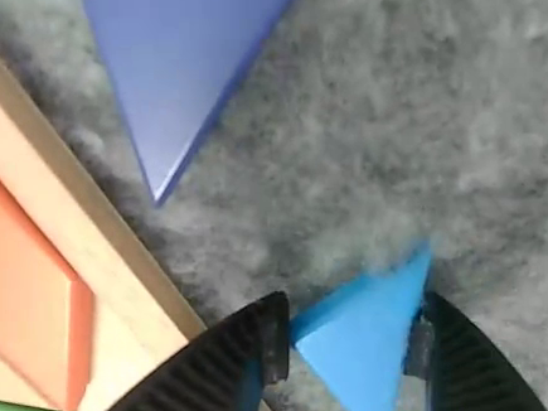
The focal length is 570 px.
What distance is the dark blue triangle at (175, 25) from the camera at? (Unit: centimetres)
9.2 centimetres

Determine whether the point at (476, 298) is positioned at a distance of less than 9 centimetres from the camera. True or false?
false

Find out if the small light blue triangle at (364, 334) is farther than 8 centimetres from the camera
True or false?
true

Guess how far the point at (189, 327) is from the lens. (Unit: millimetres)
120 millimetres

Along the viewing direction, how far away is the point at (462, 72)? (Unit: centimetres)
9.7 centimetres

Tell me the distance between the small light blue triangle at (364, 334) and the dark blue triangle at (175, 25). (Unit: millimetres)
66 millimetres

